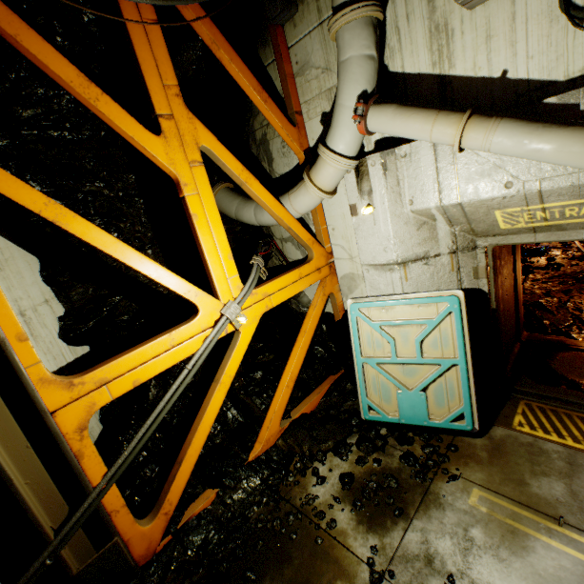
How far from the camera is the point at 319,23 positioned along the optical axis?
4.34 metres

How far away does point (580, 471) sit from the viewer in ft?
11.9

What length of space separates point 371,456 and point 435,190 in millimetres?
3799

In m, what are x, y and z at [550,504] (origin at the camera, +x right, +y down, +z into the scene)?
(2.79, 2.30, 3.38)

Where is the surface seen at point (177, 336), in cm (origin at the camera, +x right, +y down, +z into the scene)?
(-142, 56, 378)

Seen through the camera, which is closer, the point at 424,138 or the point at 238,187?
the point at 424,138

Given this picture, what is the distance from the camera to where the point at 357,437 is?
15.9 feet

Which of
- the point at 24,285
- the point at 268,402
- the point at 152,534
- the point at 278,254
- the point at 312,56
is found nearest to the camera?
the point at 152,534

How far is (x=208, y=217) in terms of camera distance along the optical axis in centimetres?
399

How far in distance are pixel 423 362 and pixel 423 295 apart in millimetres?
947

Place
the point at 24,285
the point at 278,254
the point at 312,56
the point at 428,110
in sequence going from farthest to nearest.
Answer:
the point at 278,254
the point at 312,56
the point at 24,285
the point at 428,110

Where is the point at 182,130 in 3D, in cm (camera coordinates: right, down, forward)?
(-135, -198, 370)

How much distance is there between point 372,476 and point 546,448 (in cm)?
222

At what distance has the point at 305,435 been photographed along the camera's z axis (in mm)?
4957

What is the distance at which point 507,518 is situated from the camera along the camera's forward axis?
3357 mm

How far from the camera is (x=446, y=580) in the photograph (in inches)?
118

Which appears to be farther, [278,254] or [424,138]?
[278,254]

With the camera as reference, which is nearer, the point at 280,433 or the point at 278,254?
the point at 280,433

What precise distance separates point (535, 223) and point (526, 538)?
3.39 meters

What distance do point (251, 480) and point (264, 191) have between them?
4283 mm

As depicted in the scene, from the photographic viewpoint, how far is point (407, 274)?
4.57 meters

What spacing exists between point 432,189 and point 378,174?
0.72m

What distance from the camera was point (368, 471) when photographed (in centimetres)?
428
